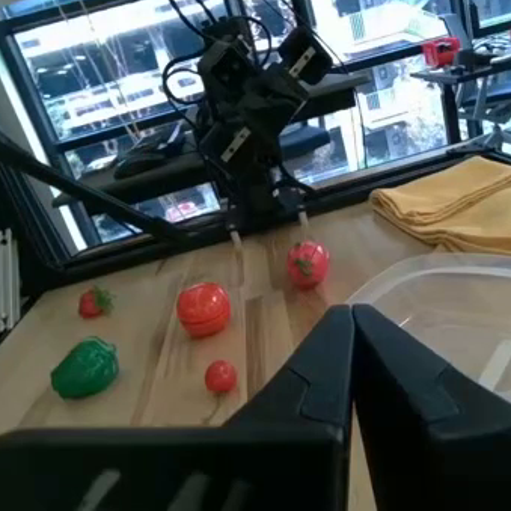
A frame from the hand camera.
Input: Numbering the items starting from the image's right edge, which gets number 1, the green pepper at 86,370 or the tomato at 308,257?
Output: the tomato
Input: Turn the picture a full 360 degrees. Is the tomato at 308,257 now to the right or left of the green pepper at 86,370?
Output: right
